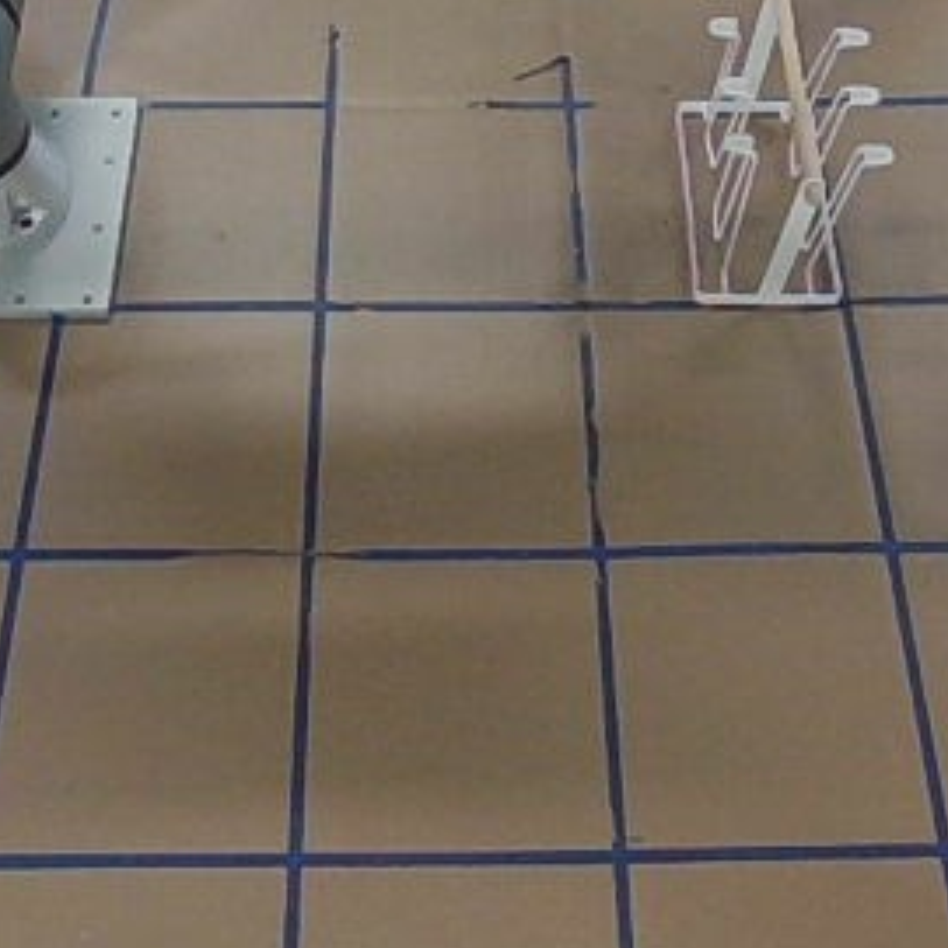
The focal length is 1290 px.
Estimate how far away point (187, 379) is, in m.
1.147
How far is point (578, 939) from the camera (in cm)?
91.5
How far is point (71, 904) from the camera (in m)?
0.931
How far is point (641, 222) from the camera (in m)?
1.222
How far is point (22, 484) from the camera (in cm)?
109.7
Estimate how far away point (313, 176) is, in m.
1.256
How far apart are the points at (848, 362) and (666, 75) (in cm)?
36.0
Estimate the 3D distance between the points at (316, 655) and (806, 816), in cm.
38.9
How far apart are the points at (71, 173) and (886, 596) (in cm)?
81.7
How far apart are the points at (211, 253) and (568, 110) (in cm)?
38.4
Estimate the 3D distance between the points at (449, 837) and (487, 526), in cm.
24.8
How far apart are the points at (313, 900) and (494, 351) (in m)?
0.480
